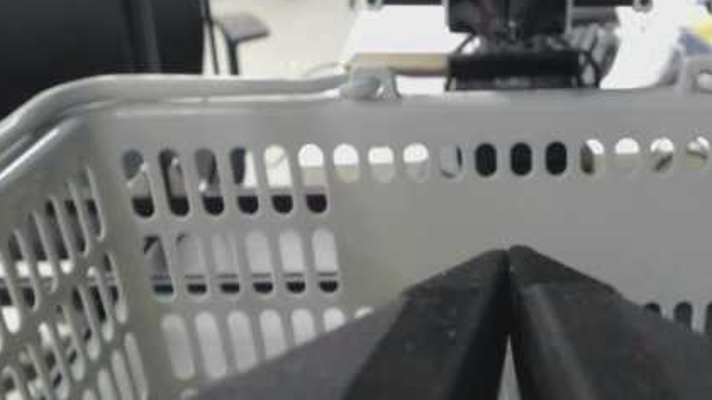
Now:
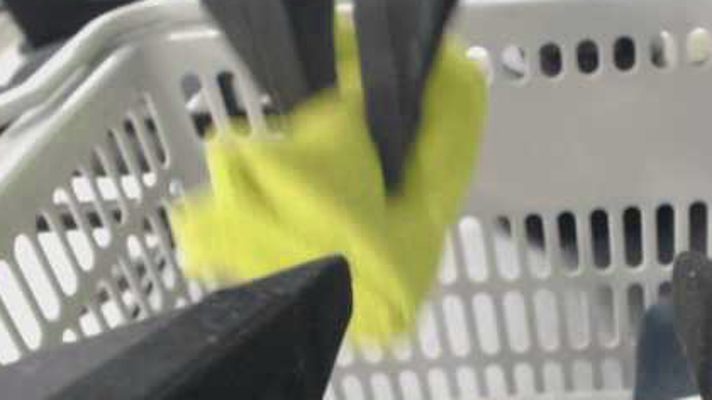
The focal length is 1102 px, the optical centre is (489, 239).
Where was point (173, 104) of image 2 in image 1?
[114, 179]
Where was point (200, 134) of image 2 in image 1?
[138, 212]
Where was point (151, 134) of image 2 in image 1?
[89, 207]
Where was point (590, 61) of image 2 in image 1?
[524, 164]
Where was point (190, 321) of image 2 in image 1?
on the gripper
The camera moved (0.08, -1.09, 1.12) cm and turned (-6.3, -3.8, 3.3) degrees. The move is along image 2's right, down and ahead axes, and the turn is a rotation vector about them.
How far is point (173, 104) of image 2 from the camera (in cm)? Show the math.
In image 1: (114, 179)
Lens distortion: small
With the camera's turn undone = (114, 179) rotated by (6.3, 3.8, -3.3) degrees = (184, 78)
Disparity in y = 78 - 104 = -26 px
Pixels from centre = 78 - 239 = -161 px
Depth = (focal length · move down - pixels from centre · move ahead) / disparity = (1102 · (-1.09) - (-161) · 1.12) / (-26) = (-1201.18 - (-180.32)) / (-26) = -1020.86 / (-26) = 39.3 cm
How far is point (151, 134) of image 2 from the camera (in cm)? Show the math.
In image 1: (89, 207)
Lens distortion: small
With the camera's turn undone = (89, 207) rotated by (6.3, 3.8, -3.3) degrees = (162, 108)
Disparity in y = 108 - 134 = -26 px
Pixels from centre = 108 - 239 = -131 px
Depth = (focal length · move down - pixels from centre · move ahead) / disparity = (1102 · (-1.09) - (-131) · 1.12) / (-26) = (-1201.18 - (-146.72)) / (-26) = -1054.46 / (-26) = 40.6 cm
